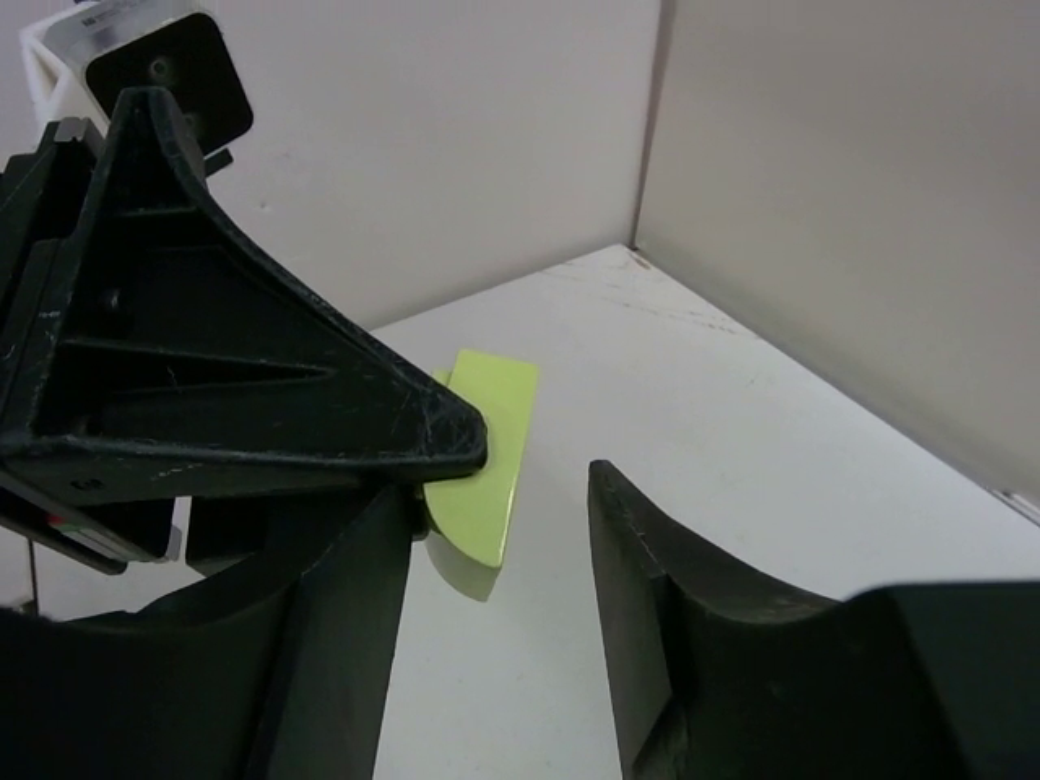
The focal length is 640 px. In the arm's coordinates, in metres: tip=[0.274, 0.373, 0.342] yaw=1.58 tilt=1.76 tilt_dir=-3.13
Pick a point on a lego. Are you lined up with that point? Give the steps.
Lego: at (478, 517)
Where the gripper would land if lowered vertically: below the image
Offset right in the image ≈ -0.003 m
Offset up in the image ≈ -0.018 m (as if seen from straight overhead; perspective puts the point's pixel above the landing spot)
Image right, in the arm's axes = (cos(yaw), sin(yaw)) = (cos(1.58), sin(1.58)) = (-0.009, 1.000)
Image up, in the arm's axes = (-sin(yaw), cos(yaw)) = (-1.000, -0.009)
Move = offset right × image right + offset up × image up = -0.003 × (-0.009, 1.000) + (-0.018) × (-1.000, -0.009) = (0.018, -0.003) m
Target = tip + move = (0.274, 0.373) + (0.018, -0.003) = (0.292, 0.370) m
Distance to move = √(0.018² + (-0.003)²) = 0.018 m
Lined up (within 0.02 m)? 0.018 < 0.02, so yes
